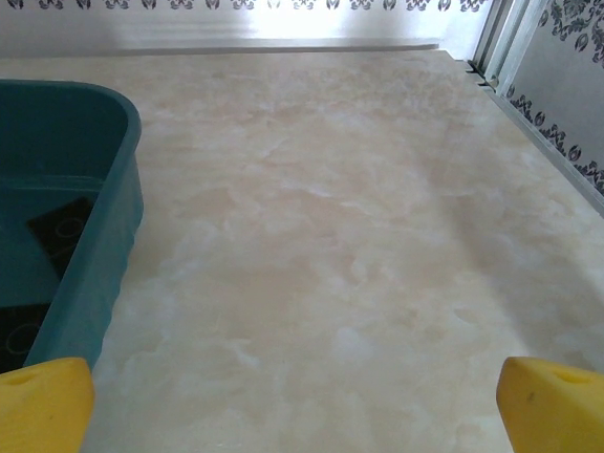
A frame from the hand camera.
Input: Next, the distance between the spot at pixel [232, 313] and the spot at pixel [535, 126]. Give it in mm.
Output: 388mm
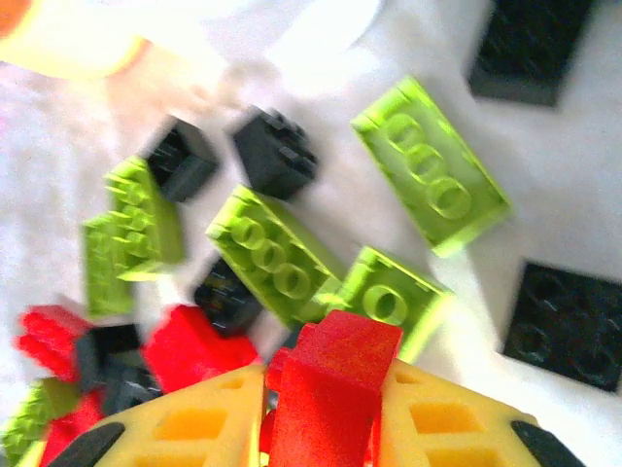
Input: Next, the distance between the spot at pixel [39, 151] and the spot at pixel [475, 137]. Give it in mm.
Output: 341mm
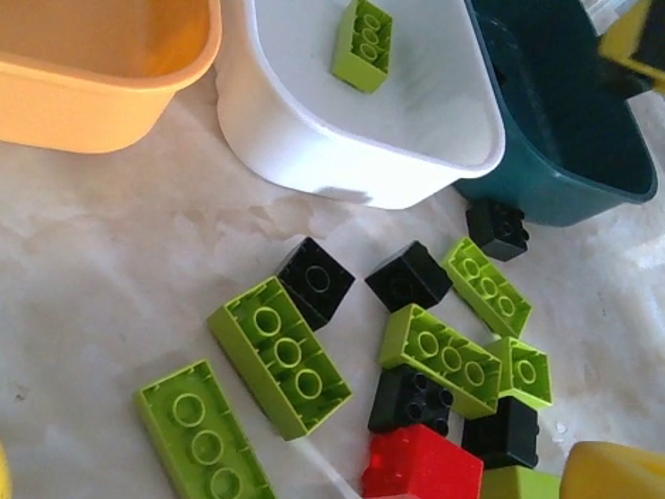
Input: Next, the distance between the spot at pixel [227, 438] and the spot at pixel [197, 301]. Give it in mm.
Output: 63mm
